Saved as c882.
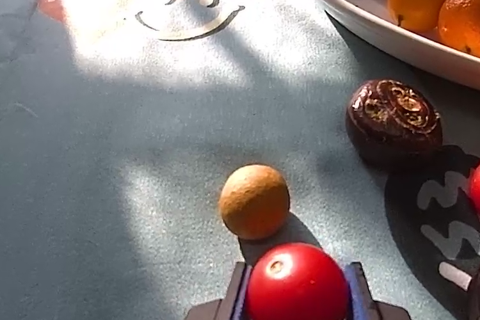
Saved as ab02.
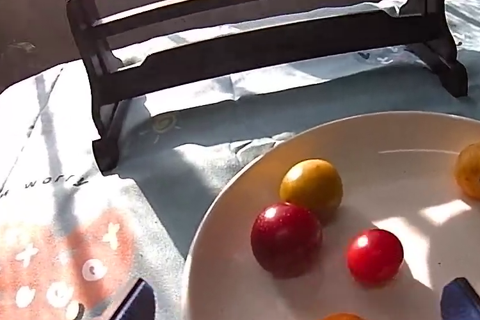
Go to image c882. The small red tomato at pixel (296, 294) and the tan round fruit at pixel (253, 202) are 4.2 centimetres apart.
